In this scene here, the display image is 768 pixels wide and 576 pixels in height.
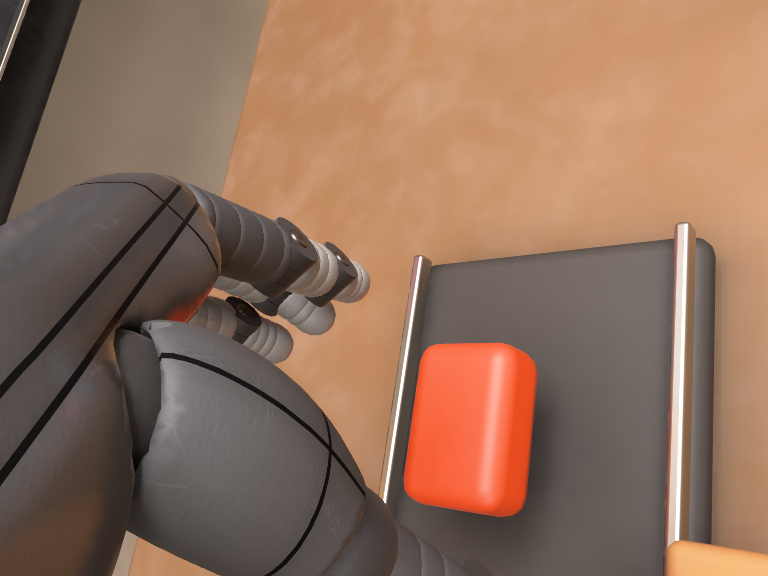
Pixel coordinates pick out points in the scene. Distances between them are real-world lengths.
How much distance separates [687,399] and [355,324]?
0.196 m

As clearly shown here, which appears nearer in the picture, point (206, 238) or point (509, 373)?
point (206, 238)

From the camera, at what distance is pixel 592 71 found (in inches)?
13.41

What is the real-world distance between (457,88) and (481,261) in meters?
0.127

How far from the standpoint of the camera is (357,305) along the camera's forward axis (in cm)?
39.3

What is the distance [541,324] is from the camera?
29.2 cm

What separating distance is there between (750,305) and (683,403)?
0.176 ft

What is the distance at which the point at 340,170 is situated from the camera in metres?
0.444

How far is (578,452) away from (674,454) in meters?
0.040

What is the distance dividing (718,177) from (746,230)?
28mm

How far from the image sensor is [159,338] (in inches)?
3.05

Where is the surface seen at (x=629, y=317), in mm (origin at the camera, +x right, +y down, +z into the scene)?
(97, 12, 269)

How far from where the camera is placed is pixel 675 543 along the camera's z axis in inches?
7.21

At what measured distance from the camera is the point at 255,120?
1.743 ft

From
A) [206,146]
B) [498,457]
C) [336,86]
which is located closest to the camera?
[498,457]

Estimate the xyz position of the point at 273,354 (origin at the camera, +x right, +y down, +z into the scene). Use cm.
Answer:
(-3.0, 1.8, 18.6)

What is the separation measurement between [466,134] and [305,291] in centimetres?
24.7

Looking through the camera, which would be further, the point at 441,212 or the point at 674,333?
the point at 441,212

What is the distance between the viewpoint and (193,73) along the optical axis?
1846 mm

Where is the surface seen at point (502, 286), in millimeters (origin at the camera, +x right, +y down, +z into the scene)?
(55, -1, 312)

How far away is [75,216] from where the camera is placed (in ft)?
0.288

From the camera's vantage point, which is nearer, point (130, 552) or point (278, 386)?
point (278, 386)

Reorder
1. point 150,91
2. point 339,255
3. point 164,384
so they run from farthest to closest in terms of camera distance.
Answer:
point 150,91 > point 339,255 > point 164,384
